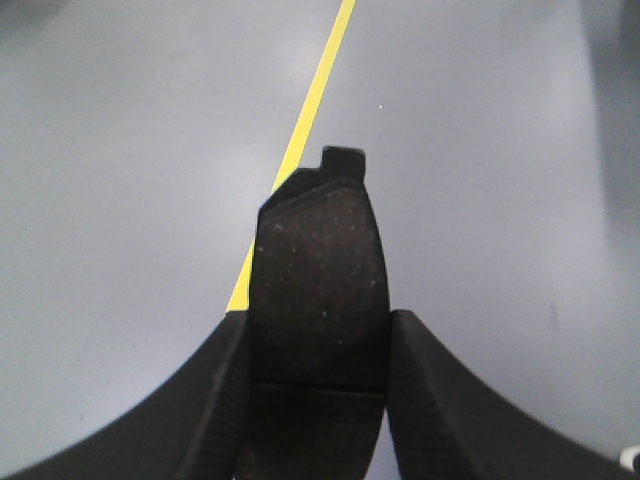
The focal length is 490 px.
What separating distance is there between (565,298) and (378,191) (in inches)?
22.86

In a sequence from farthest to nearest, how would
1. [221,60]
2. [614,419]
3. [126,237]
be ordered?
[221,60] > [126,237] > [614,419]

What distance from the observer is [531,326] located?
1.24 m

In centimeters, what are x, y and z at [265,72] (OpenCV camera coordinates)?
(-19.9, -55.7, 183.0)

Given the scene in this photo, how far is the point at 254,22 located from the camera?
2.03 meters

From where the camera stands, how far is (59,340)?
4.005ft

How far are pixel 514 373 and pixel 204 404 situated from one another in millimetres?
1233

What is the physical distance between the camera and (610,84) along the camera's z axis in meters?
1.80

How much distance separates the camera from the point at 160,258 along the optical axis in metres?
1.36

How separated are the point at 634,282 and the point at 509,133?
600mm

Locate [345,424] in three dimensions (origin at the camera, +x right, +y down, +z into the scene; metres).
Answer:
(0.007, 0.051, 0.124)

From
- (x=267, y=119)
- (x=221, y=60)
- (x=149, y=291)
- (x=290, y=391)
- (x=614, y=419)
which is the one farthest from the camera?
(x=221, y=60)

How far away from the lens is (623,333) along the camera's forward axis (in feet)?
4.02

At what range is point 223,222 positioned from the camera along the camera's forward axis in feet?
4.67

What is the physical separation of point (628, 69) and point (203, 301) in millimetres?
1743

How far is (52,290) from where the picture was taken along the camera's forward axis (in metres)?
1.30

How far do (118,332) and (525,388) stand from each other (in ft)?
3.24

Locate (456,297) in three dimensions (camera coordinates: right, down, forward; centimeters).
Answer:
(35.8, 19.6, 128.6)

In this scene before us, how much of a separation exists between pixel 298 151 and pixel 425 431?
5.030 feet

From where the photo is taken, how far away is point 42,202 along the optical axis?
148.3 centimetres

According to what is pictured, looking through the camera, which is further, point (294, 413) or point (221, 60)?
point (221, 60)

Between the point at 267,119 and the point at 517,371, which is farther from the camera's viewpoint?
the point at 267,119

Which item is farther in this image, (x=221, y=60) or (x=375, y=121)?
(x=221, y=60)
